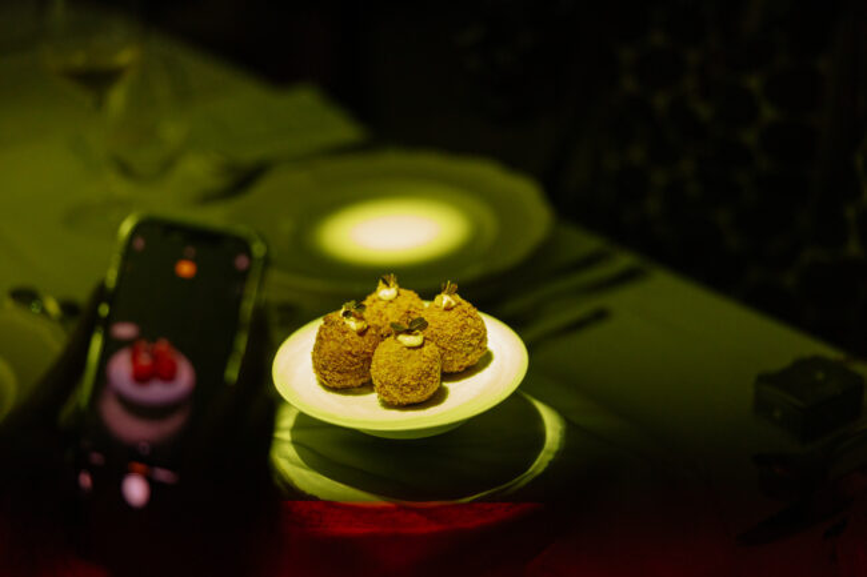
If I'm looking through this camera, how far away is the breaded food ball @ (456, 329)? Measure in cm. approx. 75.6 centimeters
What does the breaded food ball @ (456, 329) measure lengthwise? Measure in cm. approx. 4.5 centimeters
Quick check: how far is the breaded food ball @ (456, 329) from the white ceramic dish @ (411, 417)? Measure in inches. approx. 2.1 inches
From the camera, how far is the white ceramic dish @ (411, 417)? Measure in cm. approx. 74.6 centimeters
